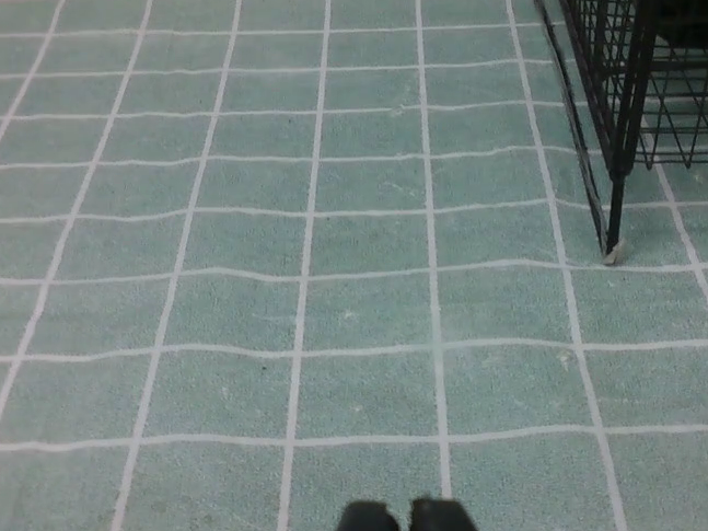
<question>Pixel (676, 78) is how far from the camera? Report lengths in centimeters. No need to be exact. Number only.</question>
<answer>47</answer>
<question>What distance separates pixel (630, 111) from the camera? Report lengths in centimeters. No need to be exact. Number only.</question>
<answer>33</answer>
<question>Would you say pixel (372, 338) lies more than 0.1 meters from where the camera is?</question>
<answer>Yes</answer>
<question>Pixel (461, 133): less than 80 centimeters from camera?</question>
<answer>Yes</answer>
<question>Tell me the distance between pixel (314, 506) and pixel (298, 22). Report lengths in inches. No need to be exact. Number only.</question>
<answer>12</answer>
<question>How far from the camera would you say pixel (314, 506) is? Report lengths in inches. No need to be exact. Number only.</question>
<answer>11</answer>
